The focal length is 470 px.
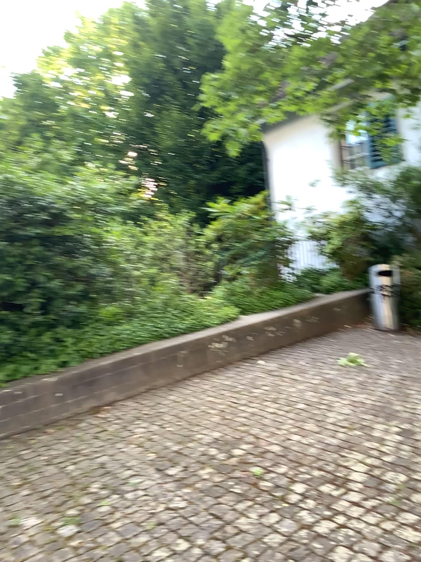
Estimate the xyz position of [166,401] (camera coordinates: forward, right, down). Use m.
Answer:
(4.04, -0.37, 1.10)

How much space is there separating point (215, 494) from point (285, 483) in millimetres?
383

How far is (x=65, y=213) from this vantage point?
4.28 metres

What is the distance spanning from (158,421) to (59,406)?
0.98m

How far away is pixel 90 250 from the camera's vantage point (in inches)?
185

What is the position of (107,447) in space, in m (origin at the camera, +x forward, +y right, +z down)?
(3.18, -0.70, 1.18)

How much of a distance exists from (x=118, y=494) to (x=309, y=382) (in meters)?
2.21

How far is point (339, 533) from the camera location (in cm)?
204

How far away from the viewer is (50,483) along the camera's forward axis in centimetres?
273

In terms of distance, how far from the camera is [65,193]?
4.18 metres

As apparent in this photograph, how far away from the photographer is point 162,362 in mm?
4949

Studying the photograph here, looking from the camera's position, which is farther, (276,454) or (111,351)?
(111,351)

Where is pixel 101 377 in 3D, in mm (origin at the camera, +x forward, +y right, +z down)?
(4492, -1047, 989)

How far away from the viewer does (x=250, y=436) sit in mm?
3146

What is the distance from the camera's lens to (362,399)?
3.64 meters

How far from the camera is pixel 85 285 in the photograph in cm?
477

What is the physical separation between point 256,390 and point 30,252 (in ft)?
7.67

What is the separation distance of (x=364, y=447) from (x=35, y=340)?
9.89 feet

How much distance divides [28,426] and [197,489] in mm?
1792
